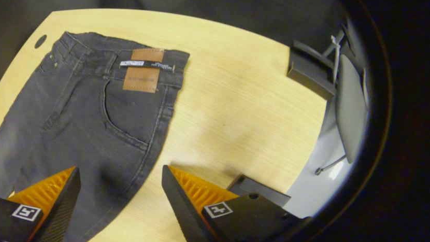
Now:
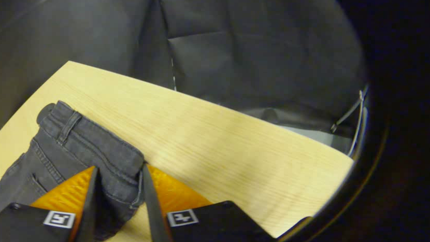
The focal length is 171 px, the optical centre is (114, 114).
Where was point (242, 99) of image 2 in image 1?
hidden
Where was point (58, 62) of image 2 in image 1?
[45, 14]
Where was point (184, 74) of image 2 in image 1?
hidden
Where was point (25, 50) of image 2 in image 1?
[24, 10]
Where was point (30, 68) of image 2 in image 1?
[28, 20]
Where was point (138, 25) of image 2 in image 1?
out of view
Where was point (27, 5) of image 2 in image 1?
out of view
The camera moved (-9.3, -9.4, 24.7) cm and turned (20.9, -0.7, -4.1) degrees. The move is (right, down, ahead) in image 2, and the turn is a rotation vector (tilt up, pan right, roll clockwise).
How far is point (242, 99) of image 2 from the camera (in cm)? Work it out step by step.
In image 1: hidden, so can't triangulate
Depth ≈ 62.4 cm
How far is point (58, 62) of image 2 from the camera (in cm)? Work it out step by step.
In image 1: (45, 14)
Lens distortion: too large to triangulate
Depth ≈ 41.5 cm
